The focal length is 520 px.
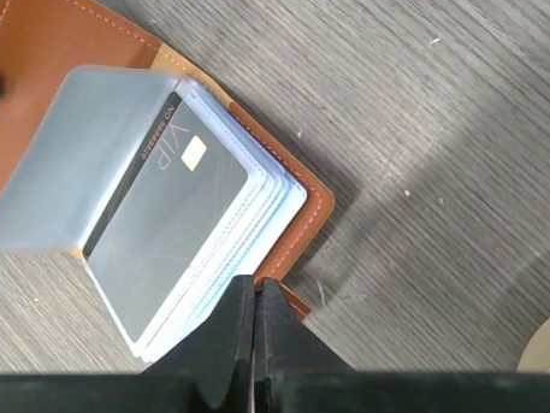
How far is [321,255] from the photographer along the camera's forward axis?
200mm

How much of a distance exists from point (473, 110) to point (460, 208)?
0.03 metres

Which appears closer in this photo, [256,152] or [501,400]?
[501,400]

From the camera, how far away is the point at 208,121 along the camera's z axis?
0.19 metres

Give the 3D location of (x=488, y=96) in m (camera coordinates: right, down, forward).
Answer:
(0.069, -0.035, 0.171)

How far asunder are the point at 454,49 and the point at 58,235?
158 millimetres

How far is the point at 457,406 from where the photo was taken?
0.03 meters

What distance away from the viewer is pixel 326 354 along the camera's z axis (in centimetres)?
8.9

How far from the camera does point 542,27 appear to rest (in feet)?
0.53

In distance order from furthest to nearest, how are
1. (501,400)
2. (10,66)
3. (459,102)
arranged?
(10,66) > (459,102) > (501,400)

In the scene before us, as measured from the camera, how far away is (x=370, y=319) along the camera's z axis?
0.643 feet

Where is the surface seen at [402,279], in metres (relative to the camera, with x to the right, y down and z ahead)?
(0.046, 0.027, 0.190)

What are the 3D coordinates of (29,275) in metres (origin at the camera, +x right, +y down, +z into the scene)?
(-0.124, 0.035, 0.258)

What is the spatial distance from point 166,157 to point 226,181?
30 mm

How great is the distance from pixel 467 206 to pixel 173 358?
4.96 inches

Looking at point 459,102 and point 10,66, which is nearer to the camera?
point 459,102

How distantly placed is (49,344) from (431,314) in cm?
18.9

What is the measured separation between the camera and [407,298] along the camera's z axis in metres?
0.19

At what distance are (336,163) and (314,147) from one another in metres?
0.01

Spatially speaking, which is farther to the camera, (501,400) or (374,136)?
(374,136)

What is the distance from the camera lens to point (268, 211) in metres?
0.17

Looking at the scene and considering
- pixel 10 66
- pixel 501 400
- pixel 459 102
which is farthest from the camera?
pixel 10 66

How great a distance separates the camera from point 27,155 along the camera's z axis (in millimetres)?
185
